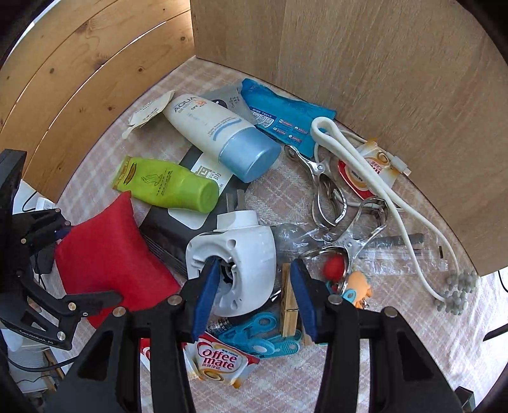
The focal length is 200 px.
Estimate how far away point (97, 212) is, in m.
0.18
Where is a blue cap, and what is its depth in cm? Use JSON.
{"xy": [249, 152], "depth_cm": 13.1}
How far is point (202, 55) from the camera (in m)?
0.22
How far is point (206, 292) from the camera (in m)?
0.09
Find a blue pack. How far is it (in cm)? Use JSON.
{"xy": [284, 119], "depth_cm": 17.9}
